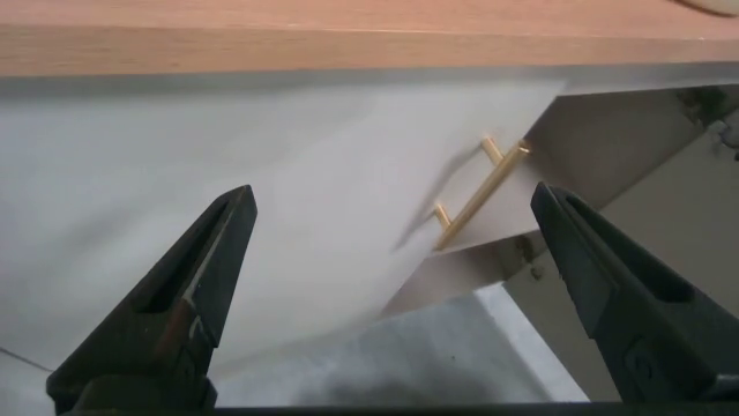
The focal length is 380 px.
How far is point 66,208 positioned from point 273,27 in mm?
128

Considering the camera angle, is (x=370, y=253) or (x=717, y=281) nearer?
(x=370, y=253)

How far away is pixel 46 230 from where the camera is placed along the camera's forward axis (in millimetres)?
166

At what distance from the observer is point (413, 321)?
3.013 feet

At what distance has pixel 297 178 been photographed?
0.701 feet

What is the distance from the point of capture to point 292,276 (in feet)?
1.129

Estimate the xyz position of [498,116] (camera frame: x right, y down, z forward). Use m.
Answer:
(0.085, -0.063, 0.246)

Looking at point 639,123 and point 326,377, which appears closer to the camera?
point 639,123

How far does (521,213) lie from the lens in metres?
0.640

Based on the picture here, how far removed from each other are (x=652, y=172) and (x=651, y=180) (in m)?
0.013

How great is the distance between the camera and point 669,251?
1.898 ft

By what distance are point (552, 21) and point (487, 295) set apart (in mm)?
930

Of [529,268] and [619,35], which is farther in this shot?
[529,268]

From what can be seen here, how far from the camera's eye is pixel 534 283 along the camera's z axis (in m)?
0.815

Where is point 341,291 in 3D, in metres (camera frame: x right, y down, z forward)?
(-0.034, 0.095, 0.449)

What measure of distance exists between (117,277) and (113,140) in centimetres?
12.4

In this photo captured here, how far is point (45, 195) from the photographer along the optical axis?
15.0 cm

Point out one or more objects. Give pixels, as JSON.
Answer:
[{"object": "gold bar handle", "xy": [479, 190]}]
